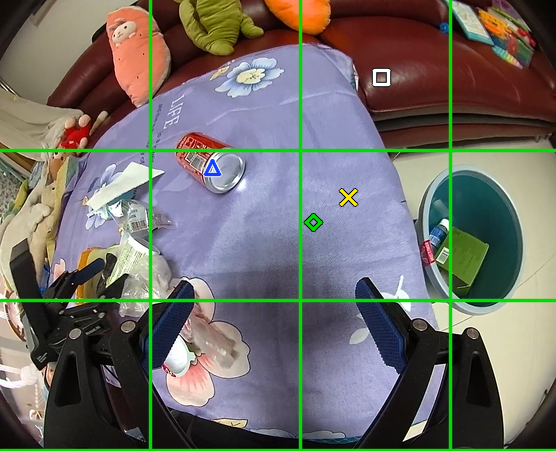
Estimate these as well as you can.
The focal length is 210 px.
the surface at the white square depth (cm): 37.5
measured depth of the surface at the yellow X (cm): 21.4
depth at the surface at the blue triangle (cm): 21.3
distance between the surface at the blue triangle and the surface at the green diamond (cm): 12.0
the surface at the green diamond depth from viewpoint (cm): 21.6
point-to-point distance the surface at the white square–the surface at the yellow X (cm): 40.3
